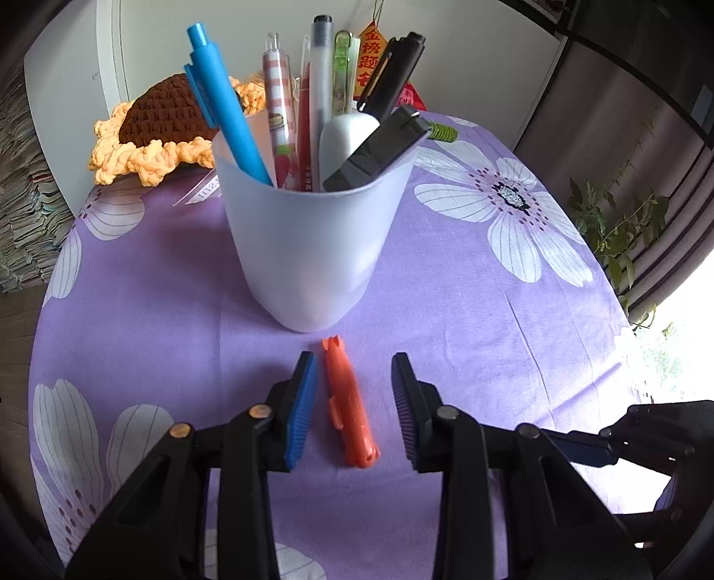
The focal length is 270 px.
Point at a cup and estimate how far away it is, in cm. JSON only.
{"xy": [308, 249], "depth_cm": 8.8}
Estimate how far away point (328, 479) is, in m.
0.11
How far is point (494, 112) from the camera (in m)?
0.58
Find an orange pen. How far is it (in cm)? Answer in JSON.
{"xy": [350, 410], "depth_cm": 11.8}
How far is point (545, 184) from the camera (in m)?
0.67
